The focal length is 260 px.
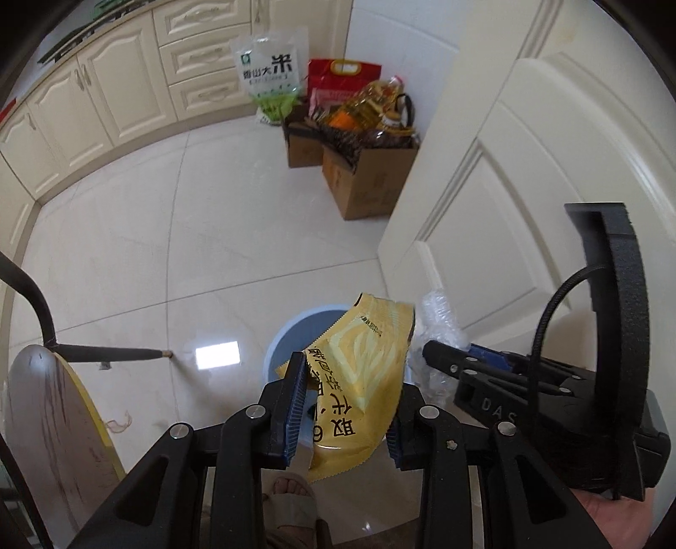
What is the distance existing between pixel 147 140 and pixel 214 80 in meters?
0.456

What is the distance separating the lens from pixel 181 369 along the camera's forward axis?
621 millimetres

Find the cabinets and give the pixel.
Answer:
[106, 93]

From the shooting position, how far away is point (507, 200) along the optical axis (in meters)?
0.281

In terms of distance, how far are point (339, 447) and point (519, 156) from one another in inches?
13.47

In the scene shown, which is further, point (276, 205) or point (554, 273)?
point (276, 205)

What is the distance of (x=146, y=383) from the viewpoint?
0.587m

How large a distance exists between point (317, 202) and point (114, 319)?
79.4 centimetres

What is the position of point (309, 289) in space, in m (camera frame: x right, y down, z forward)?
(-0.087, -0.013, 0.754)

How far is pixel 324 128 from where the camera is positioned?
62.3 cm

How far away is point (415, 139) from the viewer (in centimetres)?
60.9

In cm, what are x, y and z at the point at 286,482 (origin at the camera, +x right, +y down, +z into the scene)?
(-13.2, 45.9, 52.9)

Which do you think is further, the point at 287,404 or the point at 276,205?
the point at 276,205

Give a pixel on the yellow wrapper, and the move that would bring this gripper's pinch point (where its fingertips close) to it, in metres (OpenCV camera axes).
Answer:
(359, 380), offset (0.007, -0.005, -0.041)

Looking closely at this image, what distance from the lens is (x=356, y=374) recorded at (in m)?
0.092

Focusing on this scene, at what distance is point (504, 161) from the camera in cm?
26.3

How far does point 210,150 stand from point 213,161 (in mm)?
89

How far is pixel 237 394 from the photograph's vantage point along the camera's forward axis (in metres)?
0.621

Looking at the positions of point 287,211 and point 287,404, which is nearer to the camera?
point 287,404
